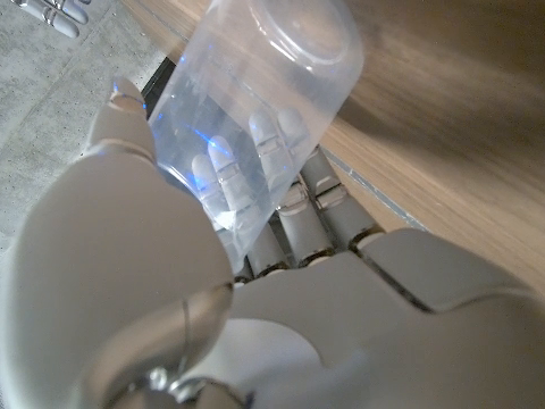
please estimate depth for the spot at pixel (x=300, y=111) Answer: 120 mm.
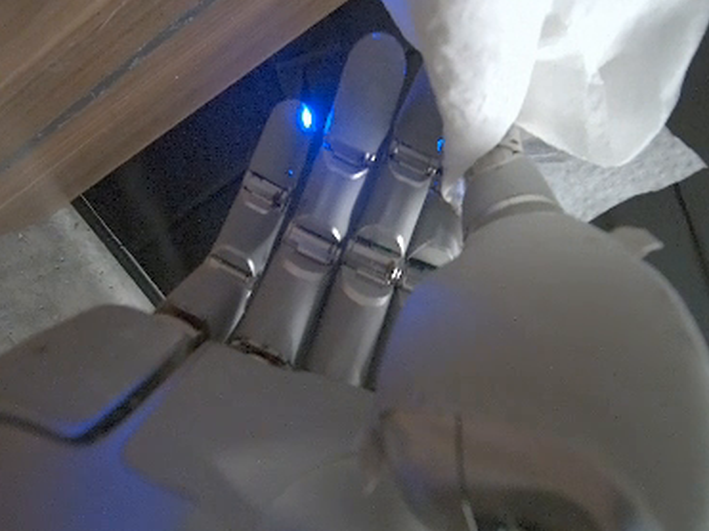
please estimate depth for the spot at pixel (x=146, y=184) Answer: 662 mm.
